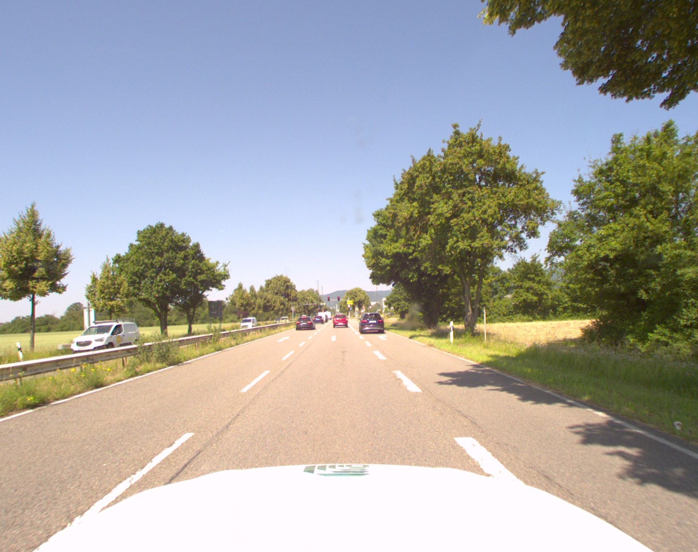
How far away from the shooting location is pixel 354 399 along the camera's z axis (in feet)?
23.1

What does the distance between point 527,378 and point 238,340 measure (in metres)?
15.7

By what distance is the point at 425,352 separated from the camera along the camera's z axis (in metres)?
15.4

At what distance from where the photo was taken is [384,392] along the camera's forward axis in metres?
7.66

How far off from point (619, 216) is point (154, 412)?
78.8 ft

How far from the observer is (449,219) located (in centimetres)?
1901

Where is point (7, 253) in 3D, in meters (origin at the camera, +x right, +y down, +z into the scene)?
(-22.60, -1.48, 25.78)

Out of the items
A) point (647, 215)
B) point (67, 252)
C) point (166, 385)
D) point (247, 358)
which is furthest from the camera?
point (67, 252)

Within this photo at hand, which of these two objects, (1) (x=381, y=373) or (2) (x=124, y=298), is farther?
(2) (x=124, y=298)

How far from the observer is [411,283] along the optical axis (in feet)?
112

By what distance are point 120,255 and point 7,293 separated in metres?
20.8

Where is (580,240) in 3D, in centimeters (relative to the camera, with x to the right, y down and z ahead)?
(1182, -172, 2155)

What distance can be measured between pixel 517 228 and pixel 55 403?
2095cm

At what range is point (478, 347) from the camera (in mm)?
17099

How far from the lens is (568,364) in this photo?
440 inches

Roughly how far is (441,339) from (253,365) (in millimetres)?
11619

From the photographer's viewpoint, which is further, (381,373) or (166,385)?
(381,373)

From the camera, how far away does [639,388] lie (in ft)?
25.5

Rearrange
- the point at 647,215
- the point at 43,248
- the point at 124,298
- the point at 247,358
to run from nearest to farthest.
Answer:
the point at 247,358 < the point at 647,215 < the point at 43,248 < the point at 124,298

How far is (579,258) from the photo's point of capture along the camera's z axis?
2312cm

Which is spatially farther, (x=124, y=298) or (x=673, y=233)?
(x=124, y=298)

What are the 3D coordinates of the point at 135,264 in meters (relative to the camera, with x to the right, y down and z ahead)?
(-23.30, -1.14, 43.07)

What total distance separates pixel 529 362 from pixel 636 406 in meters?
6.33
